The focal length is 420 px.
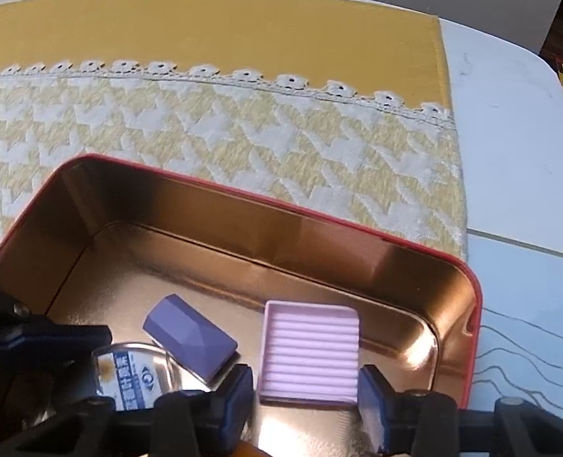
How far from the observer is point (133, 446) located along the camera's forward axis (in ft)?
0.282

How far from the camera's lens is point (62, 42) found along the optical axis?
36.0cm

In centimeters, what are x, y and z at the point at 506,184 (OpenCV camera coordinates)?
(14.7, -3.2, 25.5)

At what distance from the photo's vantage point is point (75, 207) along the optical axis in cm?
18.8

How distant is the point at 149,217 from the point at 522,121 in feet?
0.927

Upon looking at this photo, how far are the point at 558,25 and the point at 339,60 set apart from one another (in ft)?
8.598

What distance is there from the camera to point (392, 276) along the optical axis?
16.7cm

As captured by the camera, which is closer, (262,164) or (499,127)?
(262,164)

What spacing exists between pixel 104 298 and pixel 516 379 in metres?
0.209

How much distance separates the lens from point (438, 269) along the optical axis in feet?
0.489

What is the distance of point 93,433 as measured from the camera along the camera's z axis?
0.072 metres

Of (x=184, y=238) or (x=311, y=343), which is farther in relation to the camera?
(x=184, y=238)

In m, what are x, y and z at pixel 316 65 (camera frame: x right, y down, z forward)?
(0.026, -0.128, 0.318)

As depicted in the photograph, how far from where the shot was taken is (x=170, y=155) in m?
0.261

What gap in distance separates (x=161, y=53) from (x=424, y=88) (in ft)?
0.701

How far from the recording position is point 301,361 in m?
0.171

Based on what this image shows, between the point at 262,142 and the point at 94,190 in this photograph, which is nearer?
the point at 94,190

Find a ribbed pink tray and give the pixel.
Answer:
(309, 354)
